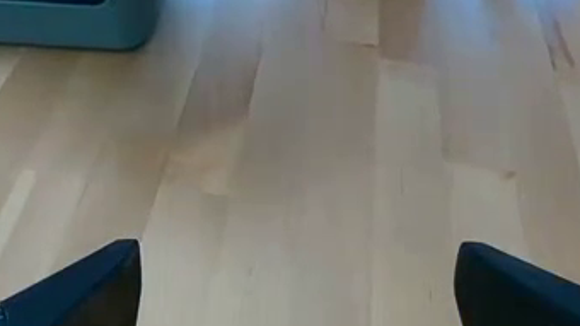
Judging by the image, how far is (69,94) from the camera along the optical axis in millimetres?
399

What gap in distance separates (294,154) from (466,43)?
0.196 metres

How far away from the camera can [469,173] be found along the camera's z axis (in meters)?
0.391

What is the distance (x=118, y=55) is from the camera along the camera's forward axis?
1.412 ft

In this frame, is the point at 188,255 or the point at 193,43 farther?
the point at 193,43

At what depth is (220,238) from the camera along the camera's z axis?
0.338 meters

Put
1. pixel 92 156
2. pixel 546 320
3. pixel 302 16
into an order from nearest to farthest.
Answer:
pixel 546 320, pixel 92 156, pixel 302 16

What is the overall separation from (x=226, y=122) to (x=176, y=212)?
0.275 feet

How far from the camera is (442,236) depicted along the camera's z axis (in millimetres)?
356

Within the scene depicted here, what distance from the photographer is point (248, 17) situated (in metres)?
0.475

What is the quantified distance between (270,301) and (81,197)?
0.139 meters

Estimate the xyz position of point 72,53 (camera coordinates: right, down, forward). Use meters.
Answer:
(-0.174, -0.087, 0.427)

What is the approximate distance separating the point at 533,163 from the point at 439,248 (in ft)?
0.353

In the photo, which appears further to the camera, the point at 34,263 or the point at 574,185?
the point at 574,185

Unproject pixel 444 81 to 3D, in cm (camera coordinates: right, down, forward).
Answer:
(11.9, -6.4, 44.8)

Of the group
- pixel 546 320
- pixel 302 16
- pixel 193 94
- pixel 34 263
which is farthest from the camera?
pixel 302 16

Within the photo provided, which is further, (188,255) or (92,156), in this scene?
(92,156)

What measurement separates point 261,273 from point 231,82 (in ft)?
0.534

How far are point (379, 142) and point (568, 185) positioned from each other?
0.423ft

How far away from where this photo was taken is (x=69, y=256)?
0.318 meters

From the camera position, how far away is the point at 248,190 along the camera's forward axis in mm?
363

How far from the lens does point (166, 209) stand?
0.346m

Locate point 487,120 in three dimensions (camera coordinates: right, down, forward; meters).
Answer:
(0.144, -0.031, 0.425)
